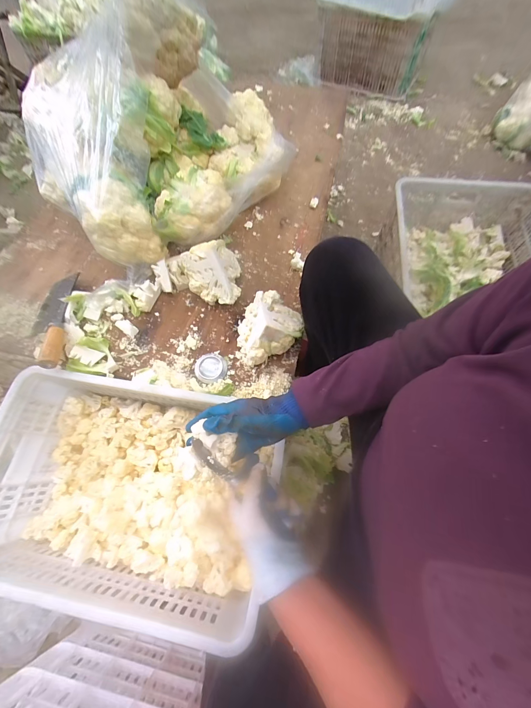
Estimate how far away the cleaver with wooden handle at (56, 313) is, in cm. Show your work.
Edges: (60, 280), (45, 367)
Physical size ≈ 18.8 cm
Apparent size = √((60 - 45)² + (367 - 280)²) = 88 px
Focal length ≈ 280 px
Depth = focal length · physical size / apparent size = 280 · 18.8 / 88 = 59.8 cm
